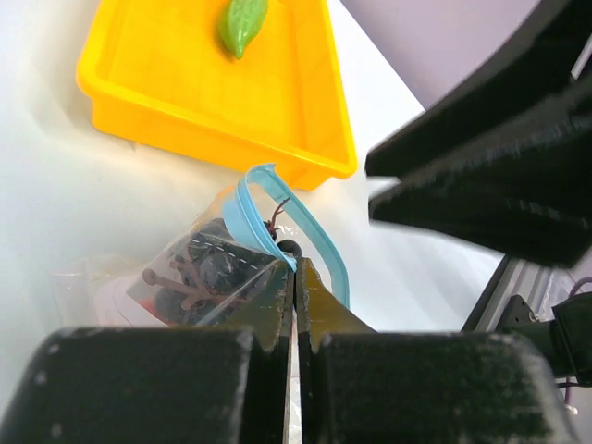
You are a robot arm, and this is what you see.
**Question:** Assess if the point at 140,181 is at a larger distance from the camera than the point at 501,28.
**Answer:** No

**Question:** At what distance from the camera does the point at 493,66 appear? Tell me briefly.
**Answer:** Around 0.144 m.

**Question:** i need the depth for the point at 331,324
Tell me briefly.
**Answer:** Maybe 0.082 m.

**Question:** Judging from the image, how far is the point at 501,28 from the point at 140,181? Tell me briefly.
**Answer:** Best guess: 0.596 m.

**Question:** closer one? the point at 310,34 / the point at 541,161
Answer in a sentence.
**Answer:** I'd say the point at 541,161.

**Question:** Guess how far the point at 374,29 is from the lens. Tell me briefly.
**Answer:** Maybe 0.698 m.

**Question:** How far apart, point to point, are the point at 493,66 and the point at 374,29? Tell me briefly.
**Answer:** Estimated: 0.633 m.

